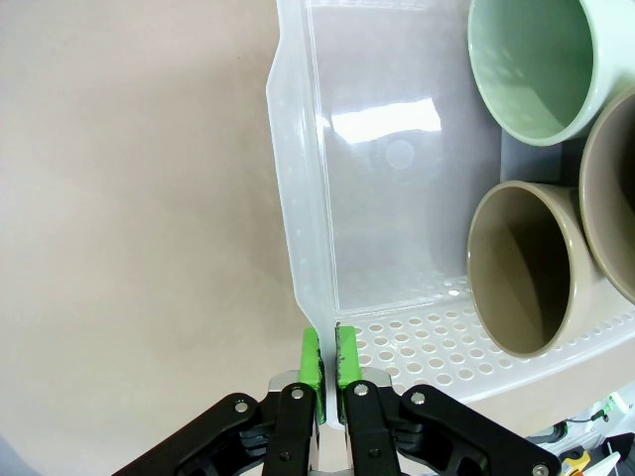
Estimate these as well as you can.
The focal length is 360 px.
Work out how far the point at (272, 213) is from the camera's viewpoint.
0.183 metres

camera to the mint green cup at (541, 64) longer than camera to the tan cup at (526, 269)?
no

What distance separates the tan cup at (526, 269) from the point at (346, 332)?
0.110 metres

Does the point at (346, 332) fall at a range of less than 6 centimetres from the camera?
no

